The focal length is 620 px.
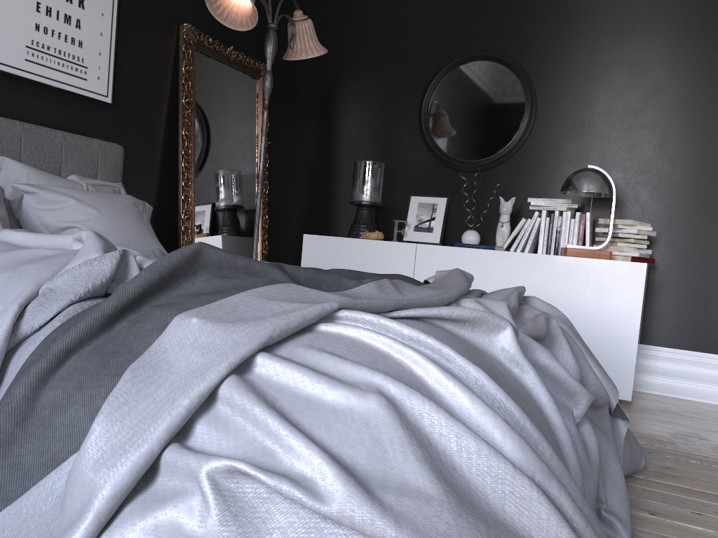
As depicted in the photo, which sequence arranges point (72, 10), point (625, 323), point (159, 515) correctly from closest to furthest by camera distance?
point (159, 515) → point (72, 10) → point (625, 323)

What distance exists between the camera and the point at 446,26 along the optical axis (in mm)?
4905

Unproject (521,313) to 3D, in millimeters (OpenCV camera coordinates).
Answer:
(592, 117, 2269)

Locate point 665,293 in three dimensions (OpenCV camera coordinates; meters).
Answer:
(2.10, 0.09, 4.26)

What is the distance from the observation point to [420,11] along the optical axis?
16.4ft

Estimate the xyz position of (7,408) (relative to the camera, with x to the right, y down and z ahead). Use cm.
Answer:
(-62, 22, 110)

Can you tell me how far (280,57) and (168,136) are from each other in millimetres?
1493

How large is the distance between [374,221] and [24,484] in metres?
4.32

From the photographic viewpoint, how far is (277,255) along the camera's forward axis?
17.8 ft

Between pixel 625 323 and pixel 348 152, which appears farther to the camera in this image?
pixel 348 152

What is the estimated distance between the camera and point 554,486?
3.55ft

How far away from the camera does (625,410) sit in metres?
3.69

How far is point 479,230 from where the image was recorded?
4.82m

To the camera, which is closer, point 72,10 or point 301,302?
point 301,302

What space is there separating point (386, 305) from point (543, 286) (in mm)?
2681

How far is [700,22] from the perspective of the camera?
13.6ft

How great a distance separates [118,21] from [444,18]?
8.26 feet

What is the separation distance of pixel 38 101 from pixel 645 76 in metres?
3.83

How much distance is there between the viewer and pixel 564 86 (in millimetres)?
4526

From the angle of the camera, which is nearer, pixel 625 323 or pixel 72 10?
pixel 72 10

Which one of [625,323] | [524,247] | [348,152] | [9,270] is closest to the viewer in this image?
[9,270]

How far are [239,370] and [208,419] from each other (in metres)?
0.12

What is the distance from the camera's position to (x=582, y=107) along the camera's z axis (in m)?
4.47
